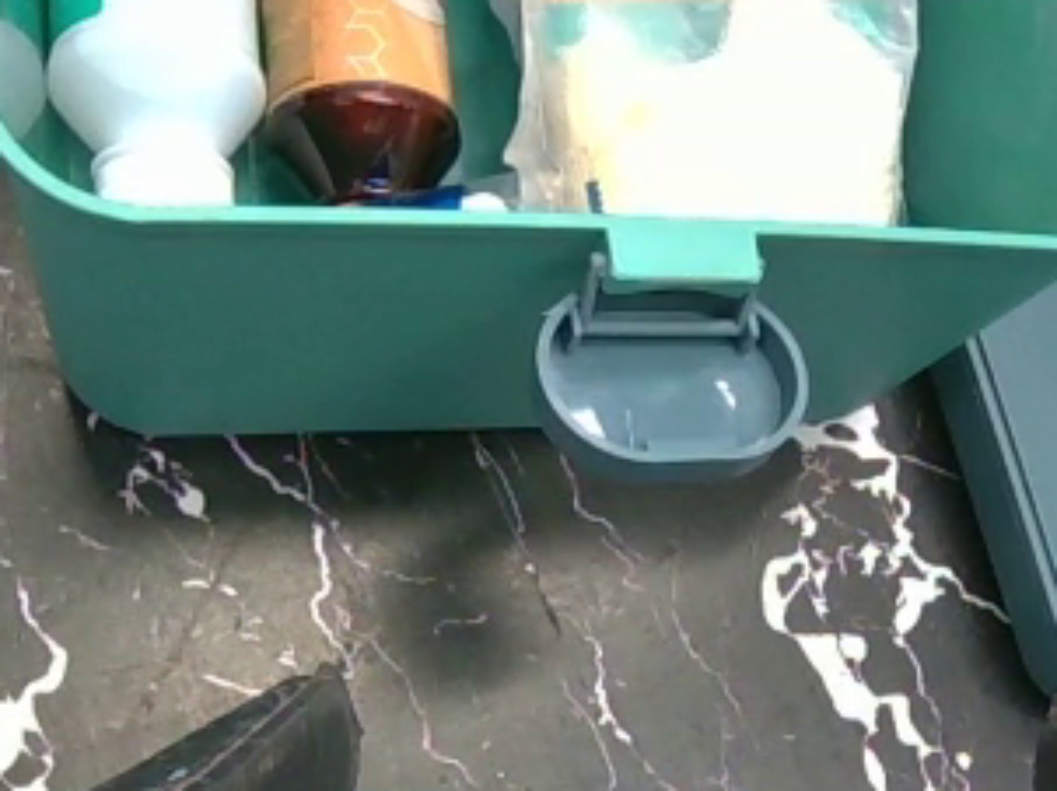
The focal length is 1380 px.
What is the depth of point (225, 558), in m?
0.313
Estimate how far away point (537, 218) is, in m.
0.221
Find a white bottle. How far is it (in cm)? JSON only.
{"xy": [155, 36], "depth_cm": 28.9}
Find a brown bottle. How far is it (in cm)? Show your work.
Pixel: (365, 131)
Opposite edges: (266, 35), (441, 27)
Span in pixels = √((441 − 266)² + (35 − 27)²) = 175 px
Physical span ≈ 3.9 cm
Distance = focal length × physical span / span in pixels = 1380 × 3.9 / 175 = 30.8 cm
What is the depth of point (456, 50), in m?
0.358
